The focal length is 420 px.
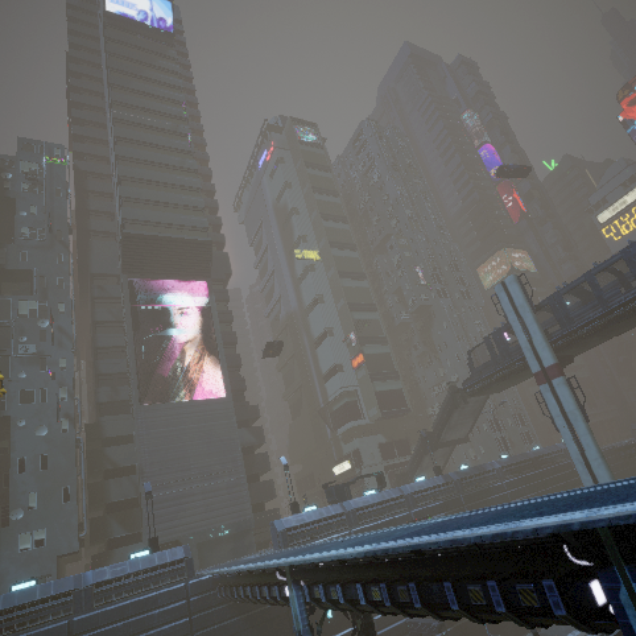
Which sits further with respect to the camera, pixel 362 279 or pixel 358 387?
pixel 362 279

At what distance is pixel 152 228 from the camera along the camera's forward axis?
4784cm

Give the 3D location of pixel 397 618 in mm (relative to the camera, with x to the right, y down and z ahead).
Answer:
(5901, 22154, 29246)

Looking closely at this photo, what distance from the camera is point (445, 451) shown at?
46.7 m

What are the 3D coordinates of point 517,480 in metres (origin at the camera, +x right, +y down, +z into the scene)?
(20.40, 16.66, 40.59)

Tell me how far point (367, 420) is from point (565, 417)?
3366 cm

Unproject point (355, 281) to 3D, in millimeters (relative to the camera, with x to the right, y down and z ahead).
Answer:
(6388, -5724, 69752)

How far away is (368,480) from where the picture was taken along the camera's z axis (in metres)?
55.3

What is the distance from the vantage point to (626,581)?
577cm

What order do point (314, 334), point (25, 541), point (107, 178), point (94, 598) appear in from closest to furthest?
1. point (94, 598)
2. point (25, 541)
3. point (107, 178)
4. point (314, 334)

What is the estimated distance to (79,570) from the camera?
6613 centimetres

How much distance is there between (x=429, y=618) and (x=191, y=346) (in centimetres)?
4921

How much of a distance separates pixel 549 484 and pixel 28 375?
5209cm

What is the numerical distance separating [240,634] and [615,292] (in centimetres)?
3330

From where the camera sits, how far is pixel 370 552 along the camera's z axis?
10.3m

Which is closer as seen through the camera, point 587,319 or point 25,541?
point 587,319

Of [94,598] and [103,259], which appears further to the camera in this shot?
[103,259]

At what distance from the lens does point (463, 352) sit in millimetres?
68188

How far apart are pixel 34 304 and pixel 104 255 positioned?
9822 mm

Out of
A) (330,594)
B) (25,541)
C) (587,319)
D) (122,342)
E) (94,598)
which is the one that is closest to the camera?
(330,594)

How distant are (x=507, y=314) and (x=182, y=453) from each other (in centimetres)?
3176

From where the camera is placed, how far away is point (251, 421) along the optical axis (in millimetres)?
48887

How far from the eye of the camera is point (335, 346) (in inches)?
2546
